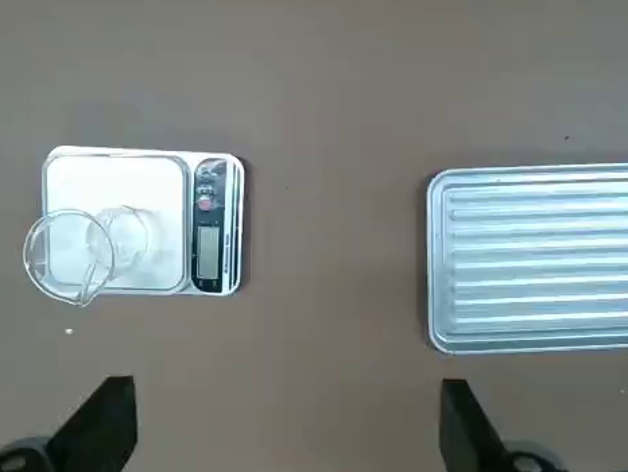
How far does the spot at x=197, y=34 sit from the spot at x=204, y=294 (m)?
Around 0.274 meters, point to point.
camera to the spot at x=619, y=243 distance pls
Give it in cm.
The spot at x=619, y=243 sits about 55.5 centimeters away.
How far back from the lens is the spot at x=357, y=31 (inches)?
About 20.9 inches.
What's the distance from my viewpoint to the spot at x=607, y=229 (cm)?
The depth is 55.4 centimeters.
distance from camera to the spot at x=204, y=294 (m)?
Estimated at 0.568 meters.
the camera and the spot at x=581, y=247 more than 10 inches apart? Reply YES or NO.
YES
